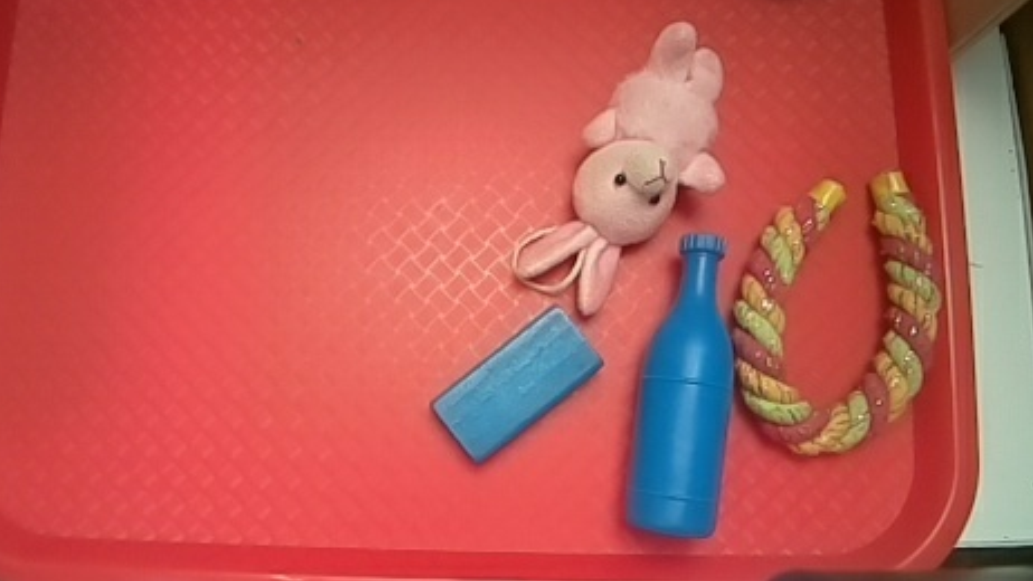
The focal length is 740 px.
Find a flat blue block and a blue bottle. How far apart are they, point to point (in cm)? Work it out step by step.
Flat blue block: at (515, 385), depth ≈ 27.9 cm
Blue bottle: at (683, 389), depth ≈ 26.3 cm
Gap across the image ≈ 5.8 cm
Depth gap = 27.9 - 26.3 = 1.6 cm
Distance = √(gap across the image² + depth gap²) = √(5.8² + 1.6²) = 6.0 cm
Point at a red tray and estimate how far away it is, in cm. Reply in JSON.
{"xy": [200, 280], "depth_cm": 30.3}
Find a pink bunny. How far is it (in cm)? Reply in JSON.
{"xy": [638, 168], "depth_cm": 27.1}
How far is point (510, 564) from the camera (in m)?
0.280
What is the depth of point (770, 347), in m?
0.273
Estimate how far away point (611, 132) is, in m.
0.282
